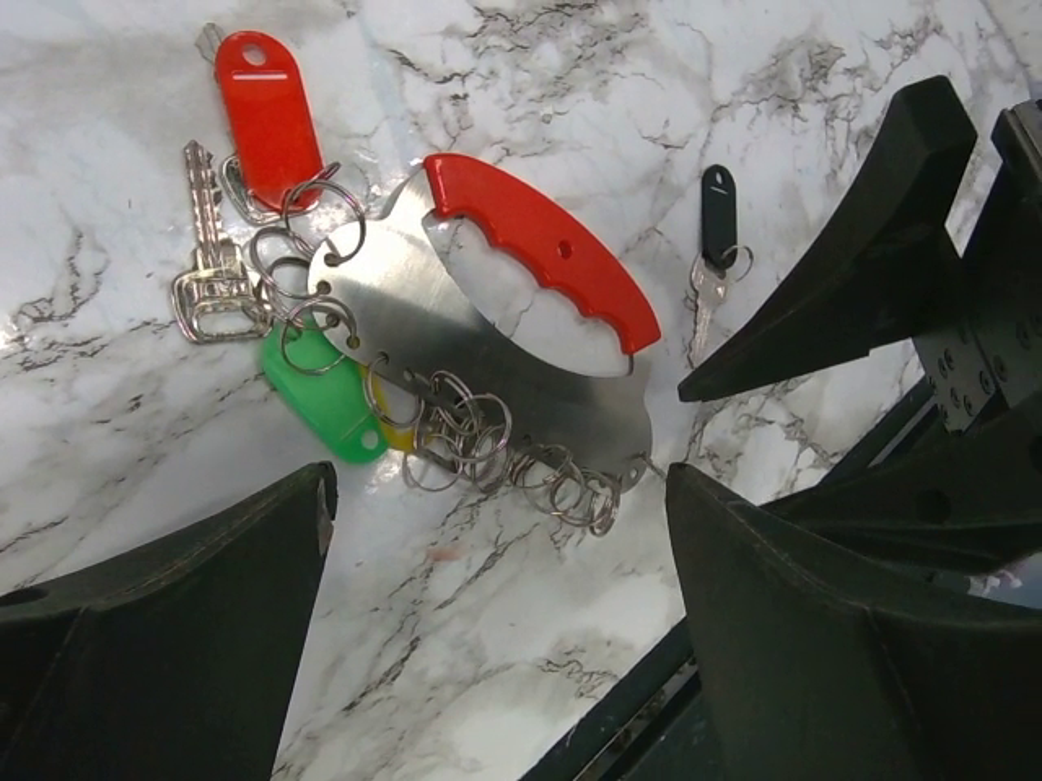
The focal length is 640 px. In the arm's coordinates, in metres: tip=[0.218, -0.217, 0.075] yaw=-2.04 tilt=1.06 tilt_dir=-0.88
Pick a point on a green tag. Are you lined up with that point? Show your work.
Green tag: at (328, 399)
Going straight down, the gripper lands at: (390, 466)
Error right in the image ≈ -0.021 m
Error up in the image ≈ 0.021 m
Image right, in the arm's axes = (cos(yaw), sin(yaw)) = (cos(-2.04), sin(-2.04)) = (-0.452, -0.892)
Image up, in the arm's axes = (-sin(yaw), cos(yaw)) = (0.892, -0.452)
Move = error right × image right + error up × image up = -0.021 × (-0.452, -0.892) + 0.021 × (0.892, -0.452) = (0.028, 0.009) m
New position = tip + move = (0.218, -0.217) + (0.028, 0.009) = (0.246, -0.208) m
Distance to move = √(0.028² + 0.009²) = 0.029 m
Lined up (within 0.02 m)? 0.029 ≥ 0.02, so no
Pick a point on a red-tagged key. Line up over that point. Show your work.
Red-tagged key: at (258, 77)
Going straight down, the gripper lands at: (390, 466)
Error right in the image ≈ -0.044 m
Error up in the image ≈ 0.108 m
Image right, in the arm's axes = (cos(yaw), sin(yaw)) = (cos(-2.04), sin(-2.04)) = (-0.452, -0.892)
Image up, in the arm's axes = (-sin(yaw), cos(yaw)) = (0.892, -0.452)
Move = error right × image right + error up × image up = -0.044 × (-0.452, -0.892) + 0.108 × (0.892, -0.452) = (0.116, -0.010) m
New position = tip + move = (0.218, -0.217) + (0.116, -0.010) = (0.334, -0.227) m
Distance to move = √(0.116² + (-0.010)²) = 0.116 m
Already lined up (within 0.02 m)? 0.116 ≥ 0.02, so no
